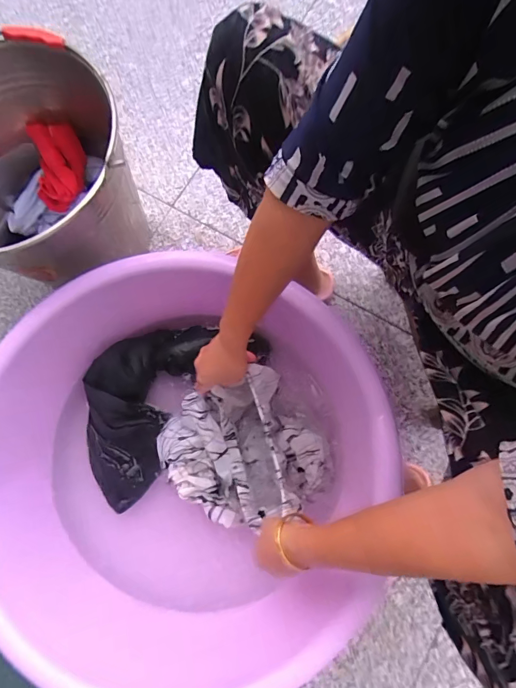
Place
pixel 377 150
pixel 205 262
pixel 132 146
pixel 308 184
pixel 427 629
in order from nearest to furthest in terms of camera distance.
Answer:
pixel 377 150 < pixel 308 184 < pixel 205 262 < pixel 427 629 < pixel 132 146

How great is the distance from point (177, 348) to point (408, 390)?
0.415 meters

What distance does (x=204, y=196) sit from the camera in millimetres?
806

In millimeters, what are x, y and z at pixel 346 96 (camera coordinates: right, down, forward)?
(60, -168, 264)

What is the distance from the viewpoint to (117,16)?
89.9cm

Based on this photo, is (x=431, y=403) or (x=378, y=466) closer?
(x=378, y=466)

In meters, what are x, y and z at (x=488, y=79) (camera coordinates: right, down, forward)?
(0.135, -0.154, 0.227)

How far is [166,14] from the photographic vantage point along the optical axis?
0.889 m

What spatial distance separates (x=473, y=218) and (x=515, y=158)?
0.045 m

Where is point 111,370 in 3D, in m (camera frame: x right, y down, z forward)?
(-0.235, 0.042, 0.627)

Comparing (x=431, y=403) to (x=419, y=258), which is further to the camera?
(x=431, y=403)

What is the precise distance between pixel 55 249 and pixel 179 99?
535mm

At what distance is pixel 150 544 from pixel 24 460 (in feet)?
0.776

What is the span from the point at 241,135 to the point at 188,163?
16.97 inches

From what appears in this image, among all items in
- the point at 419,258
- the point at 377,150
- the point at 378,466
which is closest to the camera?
the point at 377,150

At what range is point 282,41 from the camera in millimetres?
370

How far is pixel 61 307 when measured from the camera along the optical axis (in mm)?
540

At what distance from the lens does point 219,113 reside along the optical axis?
1.397 feet

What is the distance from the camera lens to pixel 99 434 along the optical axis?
64.0cm

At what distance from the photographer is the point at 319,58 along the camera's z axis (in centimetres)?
37.7

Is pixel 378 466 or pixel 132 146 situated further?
pixel 132 146

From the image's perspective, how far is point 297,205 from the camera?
1.141ft

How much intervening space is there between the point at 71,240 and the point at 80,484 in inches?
16.08
